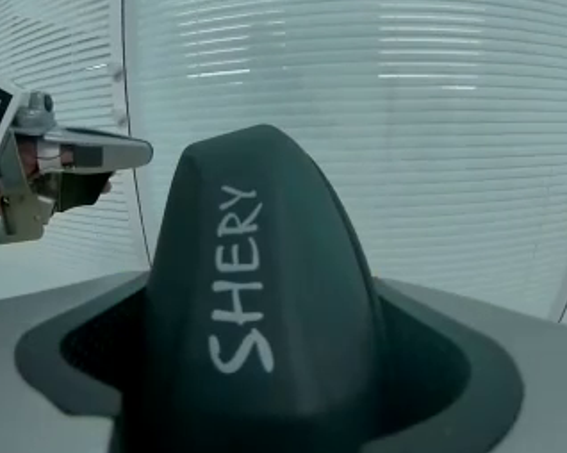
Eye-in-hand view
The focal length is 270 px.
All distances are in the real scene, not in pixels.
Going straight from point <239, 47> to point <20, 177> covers 40.5 centimetres.
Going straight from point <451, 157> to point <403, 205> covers 12.8 centimetres.
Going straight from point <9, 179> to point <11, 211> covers 3.7 centimetres.
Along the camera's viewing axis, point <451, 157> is 45.8 centimetres out.
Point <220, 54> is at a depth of 41.5 centimetres.
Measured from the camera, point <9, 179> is 16.1 centimetres away.
